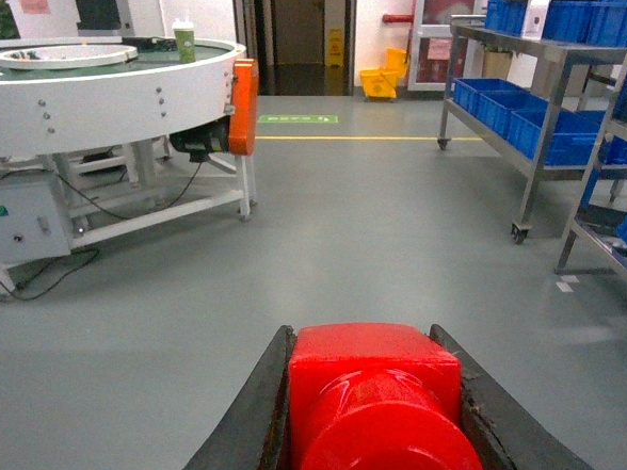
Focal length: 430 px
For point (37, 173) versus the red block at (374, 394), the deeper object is point (37, 173).
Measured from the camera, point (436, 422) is six centimetres away.
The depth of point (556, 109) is one hundred eighty-two centimetres.
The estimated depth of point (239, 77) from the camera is one hundred ninety-nine centimetres.
